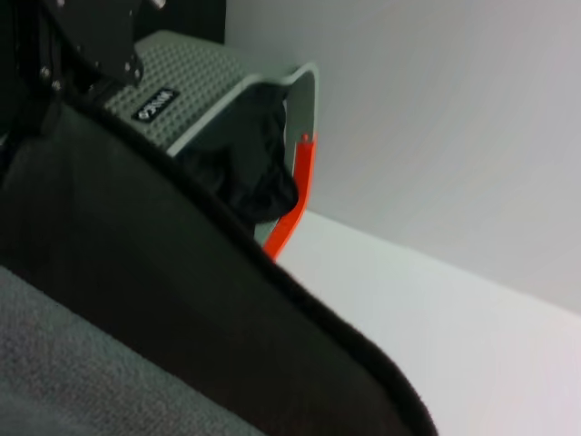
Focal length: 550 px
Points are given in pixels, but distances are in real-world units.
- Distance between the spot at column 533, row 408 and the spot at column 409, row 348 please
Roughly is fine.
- 15 centimeters
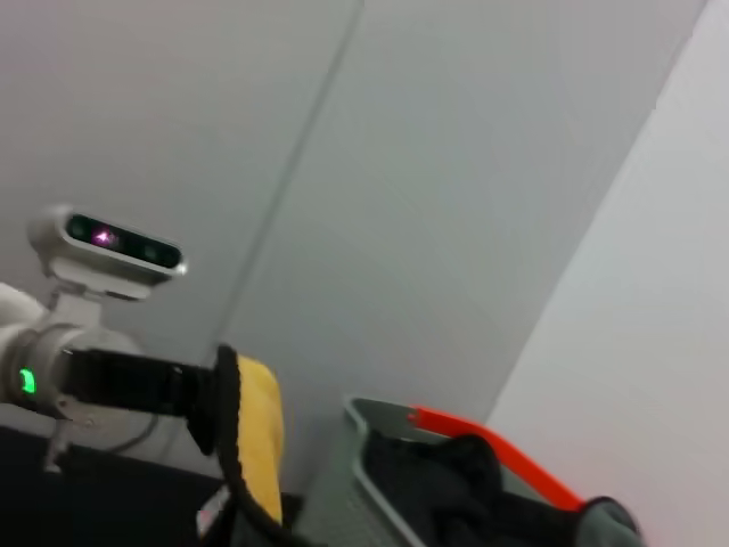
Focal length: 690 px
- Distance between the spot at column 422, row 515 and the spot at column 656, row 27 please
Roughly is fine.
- 65 centimeters
